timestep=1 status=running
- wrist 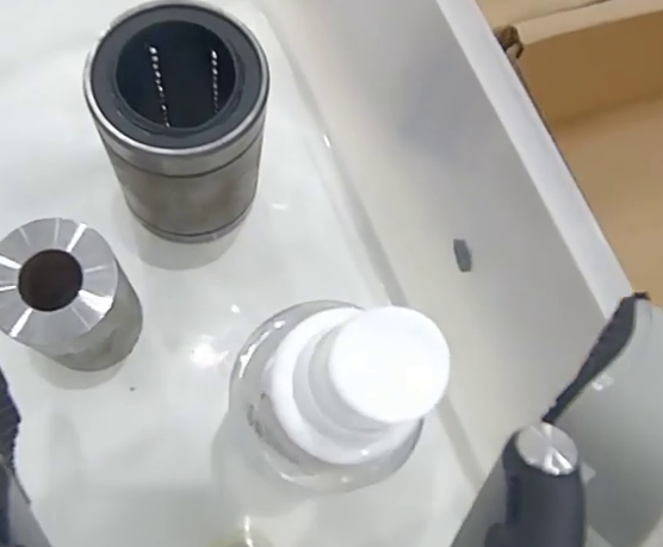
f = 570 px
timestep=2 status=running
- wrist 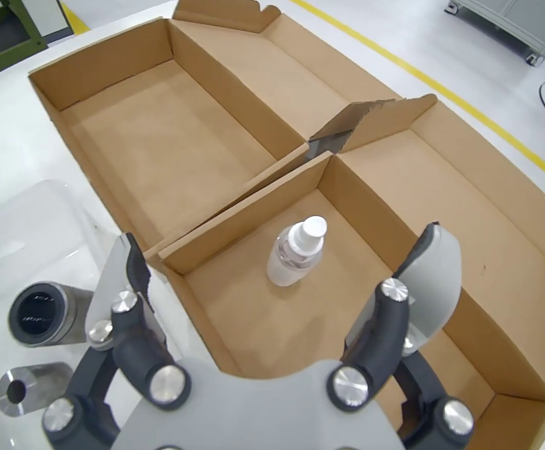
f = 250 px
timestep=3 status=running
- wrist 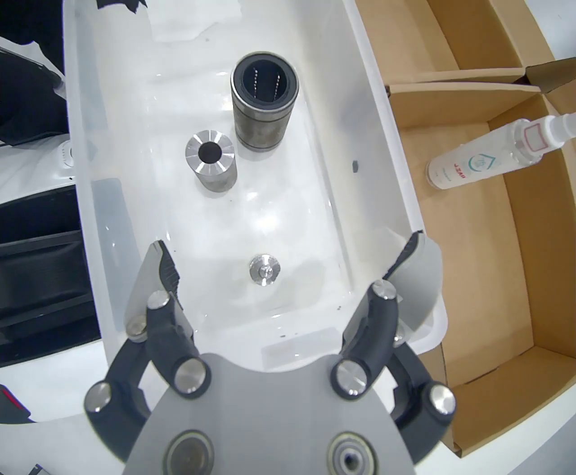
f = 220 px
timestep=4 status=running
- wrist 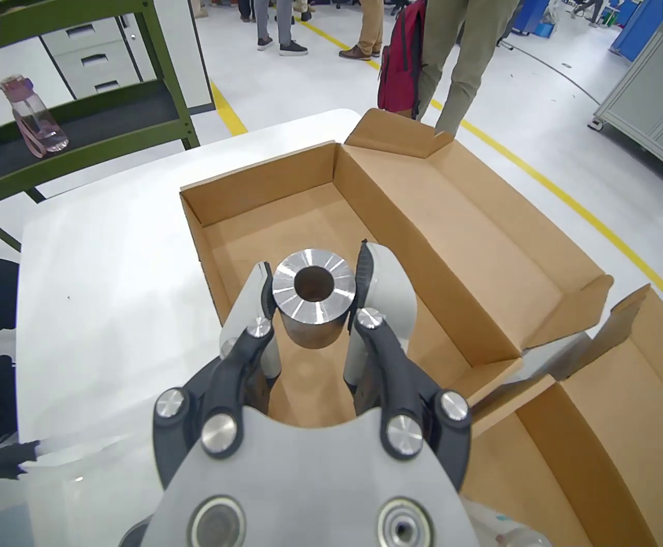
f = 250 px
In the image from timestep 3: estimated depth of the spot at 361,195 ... 18.5 centimeters.
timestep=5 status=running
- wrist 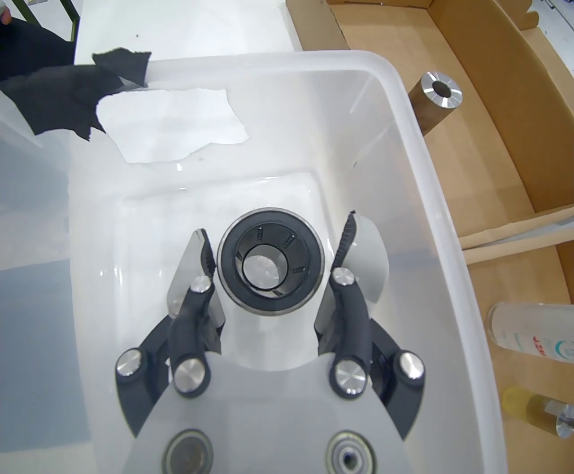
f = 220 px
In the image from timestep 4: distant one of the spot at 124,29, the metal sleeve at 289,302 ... The spot at 124,29.
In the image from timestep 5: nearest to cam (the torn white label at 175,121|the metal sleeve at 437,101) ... The torn white label.
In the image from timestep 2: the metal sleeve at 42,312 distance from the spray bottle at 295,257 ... 22.8 centimeters.
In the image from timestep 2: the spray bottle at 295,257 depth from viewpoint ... 18.0 centimeters.
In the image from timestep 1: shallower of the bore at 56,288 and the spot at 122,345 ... The bore at 56,288.
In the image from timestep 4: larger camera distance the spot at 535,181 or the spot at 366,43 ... The spot at 366,43.
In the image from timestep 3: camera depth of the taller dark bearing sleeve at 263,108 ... 15.7 centimeters.
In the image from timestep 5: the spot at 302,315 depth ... 16.5 centimeters.
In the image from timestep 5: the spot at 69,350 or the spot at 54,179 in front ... The spot at 69,350.
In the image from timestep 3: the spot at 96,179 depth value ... 12.6 centimeters.
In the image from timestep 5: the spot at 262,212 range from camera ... 10.8 centimeters.
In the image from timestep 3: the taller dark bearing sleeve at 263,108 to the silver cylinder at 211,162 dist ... 6.1 centimeters.
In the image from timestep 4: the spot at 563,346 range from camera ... 26.9 centimeters.
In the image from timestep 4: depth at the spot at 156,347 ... 26.2 centimeters.
